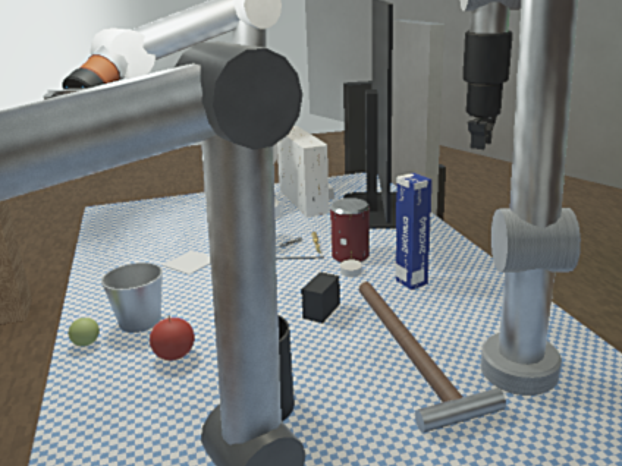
Query: How far apart are the monitor located at (x=373, y=122) and the block located at (x=320, y=296) in real space, point to point?
A) 492 mm B) 268 mm
Result: A)
Query: How far apart are the spot at (x=432, y=386) and the box located at (x=304, y=172) in real space, point to point?
A) 222 mm B) 381 mm C) 130 mm D) 653 mm
Result: D)
Query: How far apart are the spot at (x=346, y=202) and the spot at (x=385, y=235) in real space, point to point?
A) 331 mm B) 165 mm C) 82 mm
Result: B)
Query: How far apart are the spot at (x=282, y=69) and the spot at (x=546, y=198) in real space, point to point?
A) 388 mm B) 89 mm C) 186 mm
Result: A)
Query: How far apart are the hammer located at (x=430, y=372) and the spot at (x=373, y=362) in real space, point to point?
A) 93 mm B) 157 mm
Result: A)
Query: Could you estimate how far the hammer located at (x=430, y=372) is from the camera?
A) 163 mm B) 1570 mm C) 738 mm D) 347 mm
Result: C)
